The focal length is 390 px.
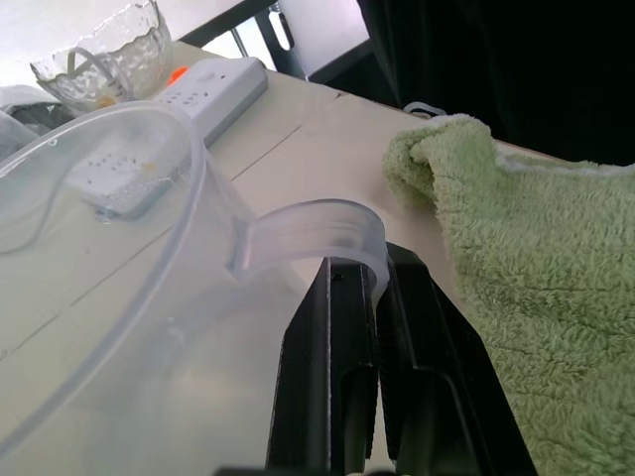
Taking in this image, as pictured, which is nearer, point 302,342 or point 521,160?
point 302,342

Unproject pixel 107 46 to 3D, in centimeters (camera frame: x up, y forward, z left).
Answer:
(21.6, 43.5, 23.1)

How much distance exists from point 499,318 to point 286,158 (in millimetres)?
200

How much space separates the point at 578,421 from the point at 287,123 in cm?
27.8

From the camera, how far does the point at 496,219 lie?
137 mm

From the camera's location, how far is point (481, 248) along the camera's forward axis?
0.13m

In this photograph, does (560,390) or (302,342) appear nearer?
(302,342)

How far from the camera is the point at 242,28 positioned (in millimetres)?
802

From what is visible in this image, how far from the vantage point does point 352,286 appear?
2.76 inches

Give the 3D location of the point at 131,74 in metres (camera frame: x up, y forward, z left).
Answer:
(0.186, 0.442, 0.206)

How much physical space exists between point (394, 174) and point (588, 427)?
121 millimetres

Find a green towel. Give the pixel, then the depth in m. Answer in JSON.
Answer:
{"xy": [536, 248], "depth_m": 0.119}

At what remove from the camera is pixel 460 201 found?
0.14 meters

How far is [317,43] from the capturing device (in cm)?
87.6

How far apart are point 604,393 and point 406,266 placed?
7.3 cm

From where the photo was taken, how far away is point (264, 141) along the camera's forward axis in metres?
0.31

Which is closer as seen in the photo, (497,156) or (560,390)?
(560,390)

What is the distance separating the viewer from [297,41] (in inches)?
33.87
